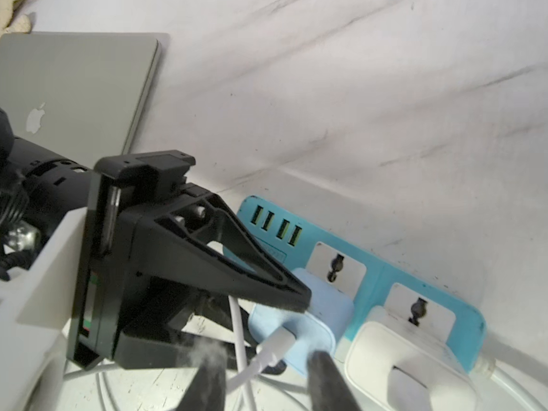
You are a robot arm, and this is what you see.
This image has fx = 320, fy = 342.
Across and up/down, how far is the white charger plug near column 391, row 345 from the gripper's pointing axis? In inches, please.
2.1 to the right / 1.0 down
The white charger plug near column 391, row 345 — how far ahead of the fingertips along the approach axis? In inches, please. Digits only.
1.2
